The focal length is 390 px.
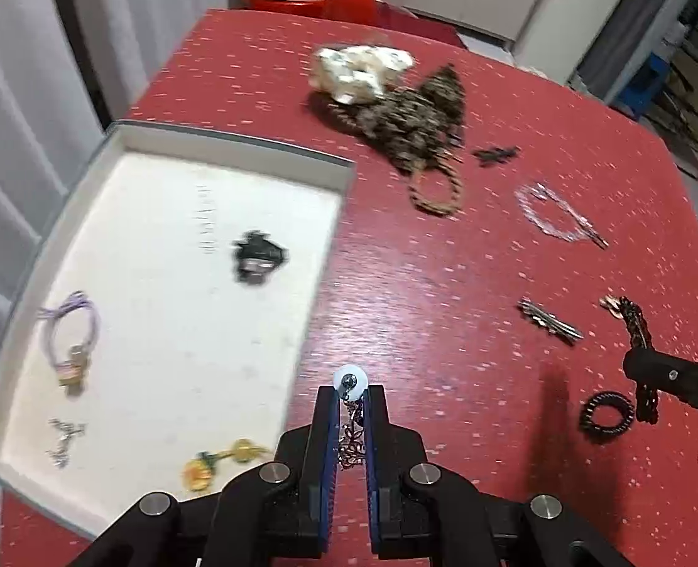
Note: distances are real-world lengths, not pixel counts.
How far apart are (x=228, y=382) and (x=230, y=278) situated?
71 mm

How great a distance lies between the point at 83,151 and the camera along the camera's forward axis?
44.3cm

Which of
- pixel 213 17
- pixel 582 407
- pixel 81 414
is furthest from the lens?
pixel 213 17

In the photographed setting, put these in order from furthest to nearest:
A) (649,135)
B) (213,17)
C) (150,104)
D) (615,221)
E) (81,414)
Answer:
1. (649,135)
2. (213,17)
3. (615,221)
4. (150,104)
5. (81,414)

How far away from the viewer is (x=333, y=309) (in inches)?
10.30

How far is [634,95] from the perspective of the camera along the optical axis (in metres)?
1.378

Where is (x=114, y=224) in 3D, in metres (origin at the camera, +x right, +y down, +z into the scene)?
(-0.181, -0.047, 0.259)

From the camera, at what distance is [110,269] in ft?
0.801

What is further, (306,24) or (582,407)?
(306,24)

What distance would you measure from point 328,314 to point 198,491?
0.143 meters

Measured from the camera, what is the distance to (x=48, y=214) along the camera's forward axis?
15.38 inches

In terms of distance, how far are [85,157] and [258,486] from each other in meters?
0.580

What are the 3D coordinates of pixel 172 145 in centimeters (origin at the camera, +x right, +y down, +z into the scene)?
(-14.5, -11.5, 28.2)

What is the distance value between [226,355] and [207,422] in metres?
0.045

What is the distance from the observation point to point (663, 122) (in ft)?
5.313

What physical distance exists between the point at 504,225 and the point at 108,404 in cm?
33.8

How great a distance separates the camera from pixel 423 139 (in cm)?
30.9

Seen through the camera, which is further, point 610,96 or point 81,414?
point 610,96

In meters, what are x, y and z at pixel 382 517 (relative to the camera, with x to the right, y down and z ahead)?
(0.006, 0.044, 0.064)

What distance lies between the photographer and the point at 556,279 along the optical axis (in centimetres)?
30.4

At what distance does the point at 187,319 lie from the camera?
0.239 m

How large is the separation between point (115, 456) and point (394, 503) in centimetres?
21.2
